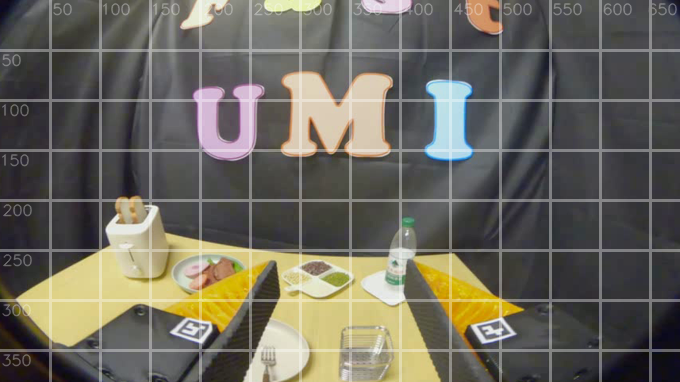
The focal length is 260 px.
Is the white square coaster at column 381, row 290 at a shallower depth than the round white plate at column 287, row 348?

No

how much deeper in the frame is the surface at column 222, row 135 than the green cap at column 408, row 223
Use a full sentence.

From the viewpoint, the surface at column 222, row 135 is farther than the green cap at column 408, row 223 by approximately 218 mm.

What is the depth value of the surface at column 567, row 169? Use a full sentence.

From where the picture was taken, the surface at column 567, row 169 is about 652 mm away.

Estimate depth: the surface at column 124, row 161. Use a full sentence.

The depth of the surface at column 124, row 161 is 826 mm.

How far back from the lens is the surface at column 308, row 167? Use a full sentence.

The surface at column 308, row 167 sits 819 mm from the camera.

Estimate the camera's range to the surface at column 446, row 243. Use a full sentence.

Along the camera's viewing axis, the surface at column 446, row 243 is 857 mm out.

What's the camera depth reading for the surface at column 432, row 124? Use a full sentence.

By my estimate, the surface at column 432, row 124 is 757 mm from the camera.

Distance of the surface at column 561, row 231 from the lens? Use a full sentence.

The photo places the surface at column 561, row 231 at a depth of 676 mm.

